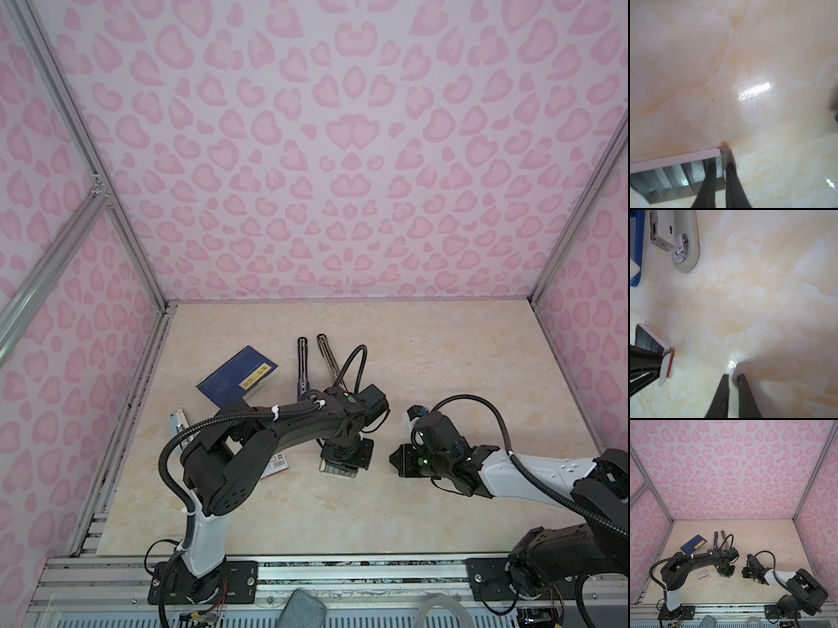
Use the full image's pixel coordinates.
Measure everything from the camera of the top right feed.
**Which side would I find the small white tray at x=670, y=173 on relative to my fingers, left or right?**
left

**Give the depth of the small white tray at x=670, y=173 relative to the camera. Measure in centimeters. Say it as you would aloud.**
nine centimetres

